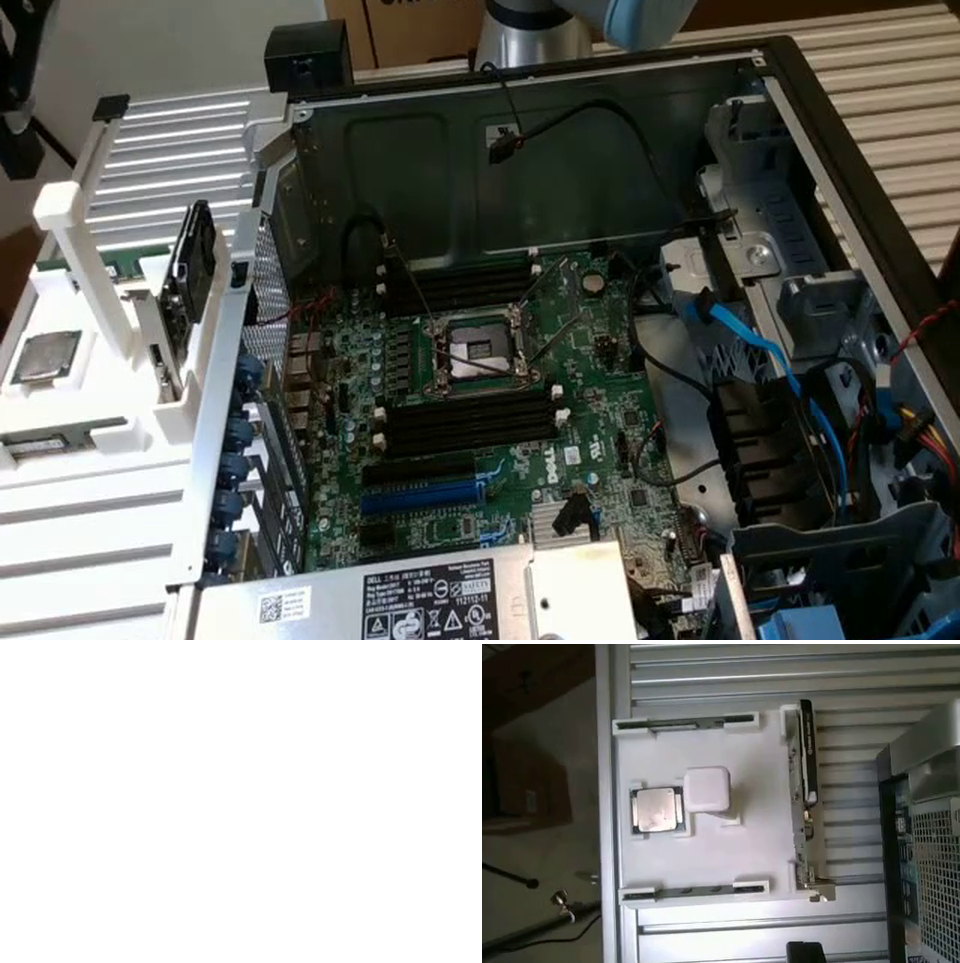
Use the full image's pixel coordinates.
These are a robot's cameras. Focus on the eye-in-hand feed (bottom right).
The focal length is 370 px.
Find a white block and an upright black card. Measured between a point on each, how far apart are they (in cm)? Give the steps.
White block: at (708, 791), depth ~ 23.7 cm
Upright black card: at (806, 773), depth ~ 30.8 cm
Offset in the image plane ~ 7.1 cm
Depth offset = 30.8 - 23.7 = 7.1 cm
Distance = sqrt(offset in the image plane**2 + depth offset**2) = sqrt(7.1**2 + 7.1**2) = 10.0 cm
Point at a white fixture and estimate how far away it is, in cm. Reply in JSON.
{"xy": [750, 839], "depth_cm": 37.6}
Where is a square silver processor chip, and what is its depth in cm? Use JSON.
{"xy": [657, 811], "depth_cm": 36.6}
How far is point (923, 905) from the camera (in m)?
0.313
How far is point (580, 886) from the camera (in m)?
1.224
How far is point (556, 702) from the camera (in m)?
1.275
